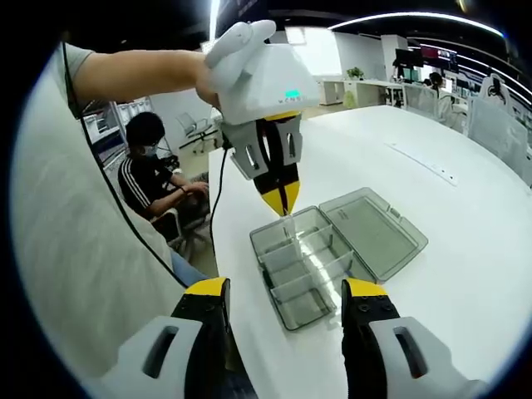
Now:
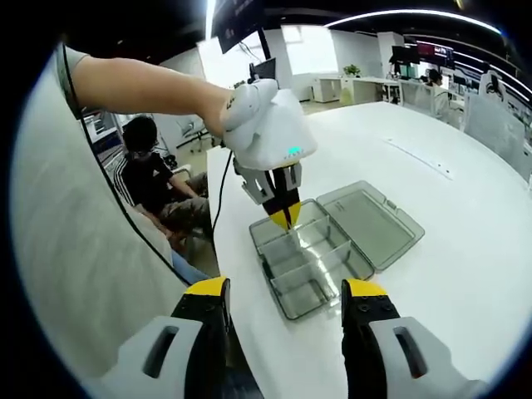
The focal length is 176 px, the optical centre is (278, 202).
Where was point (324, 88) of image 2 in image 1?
[327, 90]
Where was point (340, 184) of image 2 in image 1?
[343, 190]
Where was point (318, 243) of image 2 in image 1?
[320, 251]
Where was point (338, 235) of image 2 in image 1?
[341, 244]
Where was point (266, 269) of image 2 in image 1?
[266, 278]
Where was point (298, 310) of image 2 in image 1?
[298, 320]
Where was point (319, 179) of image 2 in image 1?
[322, 185]
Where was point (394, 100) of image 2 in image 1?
[397, 104]
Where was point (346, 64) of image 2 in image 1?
[349, 66]
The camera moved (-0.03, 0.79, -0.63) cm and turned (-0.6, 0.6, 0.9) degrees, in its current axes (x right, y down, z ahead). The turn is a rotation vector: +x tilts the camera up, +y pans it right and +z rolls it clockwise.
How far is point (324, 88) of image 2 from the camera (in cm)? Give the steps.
Same point in image 1: (327, 90)
Lens distortion: too large to triangulate
Depth by eye ~ 371.3 cm
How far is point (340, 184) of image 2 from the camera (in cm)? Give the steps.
Same point in image 1: (343, 190)
Lens distortion: small
With the camera's turn undone = (343, 190) rotated by (0.6, -0.6, -0.9) degrees = (341, 187)
Parallax in y = 187 - 184 = 3 px, too small to triangulate
Depth by eye ~ 37.1 cm
